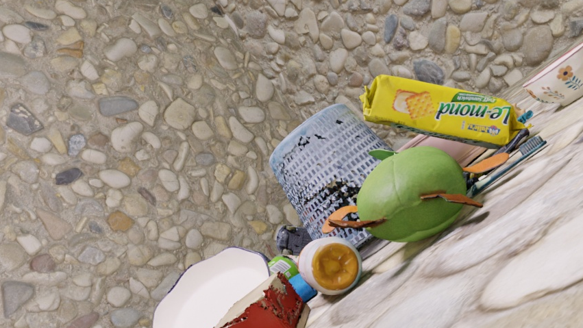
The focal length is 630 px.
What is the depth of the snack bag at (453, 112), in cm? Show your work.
Opposite edges: (362, 94), (524, 129)
Actual size ~ 24.6 cm
Size in the image = sqrt((524 - 362)**2 + (129 - 94)**2) = 166 px
Depth = focal length * actual size / size in the image = 630 * 24.6 / 166 = 93.4 cm
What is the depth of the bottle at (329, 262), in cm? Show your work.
Opposite edges: (297, 266), (362, 266)
Actual size ~ 8.2 cm
Size in the image = 362 - 297 = 65 px
Depth = focal length * actual size / size in the image = 630 * 8.2 / 65 = 79.5 cm
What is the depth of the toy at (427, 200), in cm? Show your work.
Opposite edges: (322, 231), (508, 154)
Actual size ~ 22.5 cm
Size in the image = sqrt((508 - 322)**2 + (231 - 154)**2) = 201 px
Depth = focal length * actual size / size in the image = 630 * 22.5 / 201 = 70.5 cm
